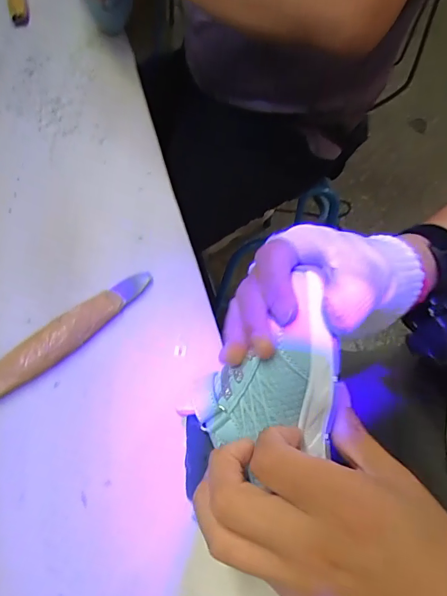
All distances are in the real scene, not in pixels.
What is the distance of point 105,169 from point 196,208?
0.343m

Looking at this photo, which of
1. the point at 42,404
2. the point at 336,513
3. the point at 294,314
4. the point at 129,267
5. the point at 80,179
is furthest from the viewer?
the point at 80,179

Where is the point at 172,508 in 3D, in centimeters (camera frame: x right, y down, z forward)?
(-3.8, 15.4, 28.3)

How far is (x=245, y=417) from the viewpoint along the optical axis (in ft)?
0.806

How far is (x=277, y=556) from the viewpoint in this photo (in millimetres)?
189

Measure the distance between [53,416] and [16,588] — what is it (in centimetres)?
11.3

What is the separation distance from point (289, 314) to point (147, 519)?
18.1cm

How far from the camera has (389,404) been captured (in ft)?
1.436

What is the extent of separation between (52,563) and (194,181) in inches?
25.84

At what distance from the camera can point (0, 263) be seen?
1.255ft

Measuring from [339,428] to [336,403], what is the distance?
0.051 ft

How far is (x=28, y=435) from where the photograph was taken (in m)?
0.294

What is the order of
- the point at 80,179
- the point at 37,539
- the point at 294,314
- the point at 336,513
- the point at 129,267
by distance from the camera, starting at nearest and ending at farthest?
the point at 336,513 → the point at 294,314 → the point at 37,539 → the point at 129,267 → the point at 80,179

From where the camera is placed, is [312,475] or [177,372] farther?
[177,372]

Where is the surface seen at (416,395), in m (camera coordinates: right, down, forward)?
(0.201, 0.104, 0.436)

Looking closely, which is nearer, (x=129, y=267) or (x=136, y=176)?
(x=129, y=267)

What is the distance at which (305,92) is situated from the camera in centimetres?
65.7

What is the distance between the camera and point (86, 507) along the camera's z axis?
0.897 feet

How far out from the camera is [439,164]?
189.2 cm

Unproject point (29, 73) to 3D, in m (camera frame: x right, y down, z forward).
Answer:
(-0.274, -0.315, 0.564)

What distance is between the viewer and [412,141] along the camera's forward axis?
5.894ft

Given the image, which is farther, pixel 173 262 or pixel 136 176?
pixel 136 176

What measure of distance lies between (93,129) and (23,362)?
1.057ft
